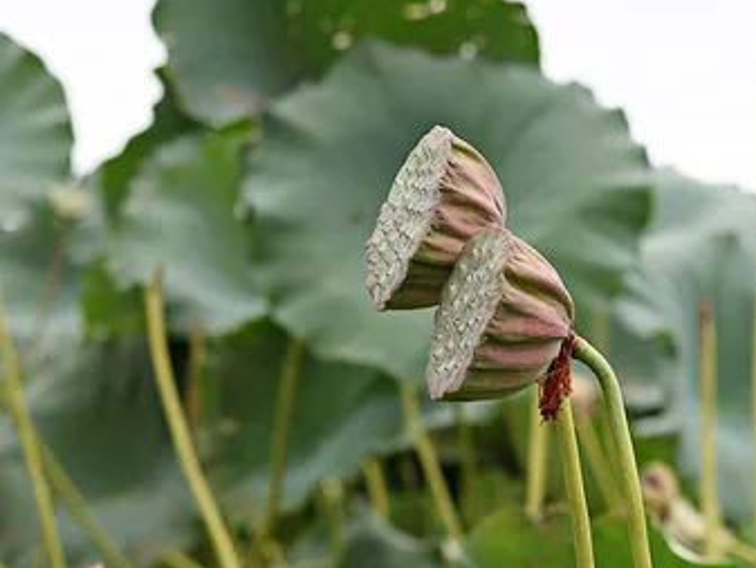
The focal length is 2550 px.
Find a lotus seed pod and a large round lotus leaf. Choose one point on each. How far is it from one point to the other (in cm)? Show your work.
Lotus seed pod: pixel (431, 221), depth ≈ 117.4 cm
Large round lotus leaf: pixel (364, 158), depth ≈ 314.6 cm
Difference across the image ≈ 21.1 cm
Depth difference = 314.6 − 117.4 = 197.2 cm
Total distance = √(difference across the image² + depth difference²) = √(21.1² + 197.2²) = 198.3 cm
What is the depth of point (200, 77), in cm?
359.6
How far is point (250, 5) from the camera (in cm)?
359.1
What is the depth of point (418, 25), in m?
3.29
